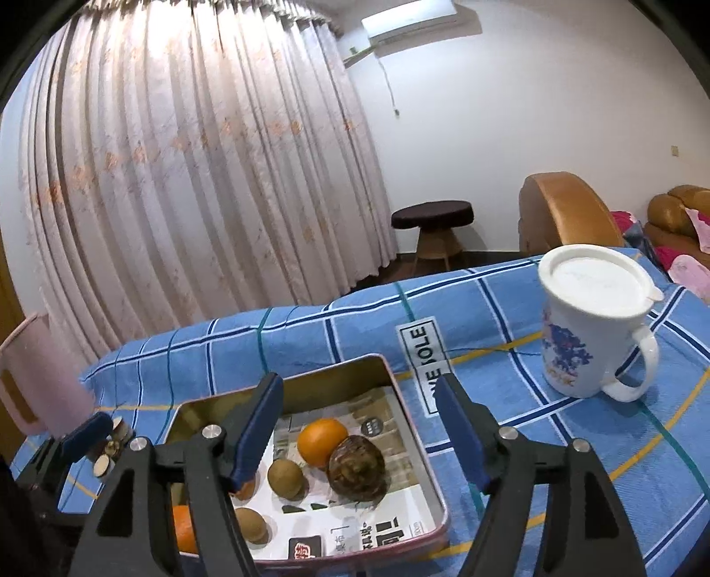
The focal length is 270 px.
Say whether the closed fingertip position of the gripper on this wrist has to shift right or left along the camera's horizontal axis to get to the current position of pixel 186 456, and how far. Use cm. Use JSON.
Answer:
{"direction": "left", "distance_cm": 5.0}

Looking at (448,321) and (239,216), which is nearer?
(448,321)

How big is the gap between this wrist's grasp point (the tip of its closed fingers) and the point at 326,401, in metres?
0.117

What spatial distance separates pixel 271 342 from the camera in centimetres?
26.4

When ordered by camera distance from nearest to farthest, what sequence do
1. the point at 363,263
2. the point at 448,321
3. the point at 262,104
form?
the point at 448,321, the point at 262,104, the point at 363,263

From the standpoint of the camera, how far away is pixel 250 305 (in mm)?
1303

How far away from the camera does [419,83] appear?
1.659m

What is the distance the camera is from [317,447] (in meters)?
0.165

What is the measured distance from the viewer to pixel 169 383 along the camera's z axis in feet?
0.927

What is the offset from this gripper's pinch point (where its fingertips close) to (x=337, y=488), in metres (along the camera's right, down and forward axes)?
(-0.013, 0.076, 0.012)

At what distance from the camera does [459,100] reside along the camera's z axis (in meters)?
1.615

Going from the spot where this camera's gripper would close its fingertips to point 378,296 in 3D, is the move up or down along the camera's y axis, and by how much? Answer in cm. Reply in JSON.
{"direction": "up", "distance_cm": 4.6}

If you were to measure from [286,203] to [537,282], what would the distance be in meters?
1.435

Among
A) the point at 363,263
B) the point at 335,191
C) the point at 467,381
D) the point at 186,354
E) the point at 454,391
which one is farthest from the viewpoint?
the point at 363,263

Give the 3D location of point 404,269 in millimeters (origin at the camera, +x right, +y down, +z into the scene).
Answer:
(392, -308, 2263)

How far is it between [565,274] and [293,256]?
1.421 meters

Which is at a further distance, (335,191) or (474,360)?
(335,191)

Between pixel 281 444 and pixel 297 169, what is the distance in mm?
1610

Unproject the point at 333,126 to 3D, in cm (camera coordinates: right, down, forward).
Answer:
(-18.4, -132.4, 169.2)

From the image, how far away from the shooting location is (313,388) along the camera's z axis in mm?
222

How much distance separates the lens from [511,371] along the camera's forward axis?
0.686 feet

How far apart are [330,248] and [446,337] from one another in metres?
1.636

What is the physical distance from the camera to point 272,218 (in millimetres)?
1334

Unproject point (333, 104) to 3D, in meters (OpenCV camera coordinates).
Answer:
(-0.184, -1.545, 1.667)

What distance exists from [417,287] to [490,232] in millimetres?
2218

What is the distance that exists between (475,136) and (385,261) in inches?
53.11
